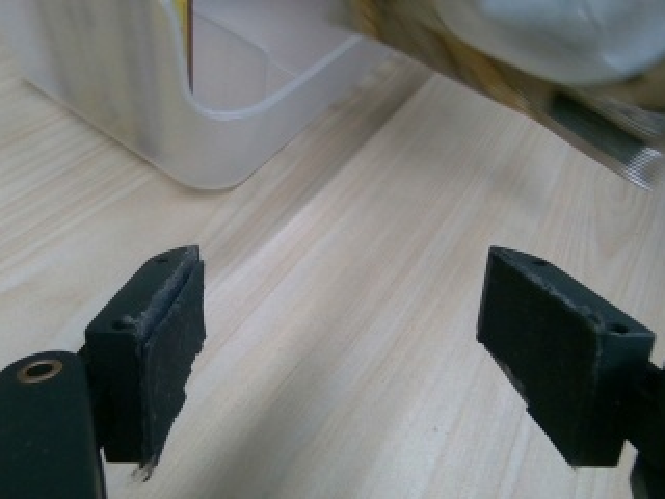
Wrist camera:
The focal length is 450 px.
### How far back from the lens is pixel [296, 229]? Give it in meters.
0.197

### What's the length of the vector from pixel [383, 181] to pixel [42, 381]? Give it in meters.
0.189

### Let me know the depth of pixel [481, 179]. Give it in meters.
0.249

### I want to know how far pixel [127, 406] is from the camera. Give it in meters.
0.067

### Does pixel [42, 381] appear closer to the camera than pixel [323, 445] in this picture?
yes

### Note to self: check how much farther pixel [383, 181] is from the camera than pixel [560, 387]. Give it in meters.
0.151

### how far is it pixel [560, 387] to pixel [296, 229]
Give it in meters.
0.135

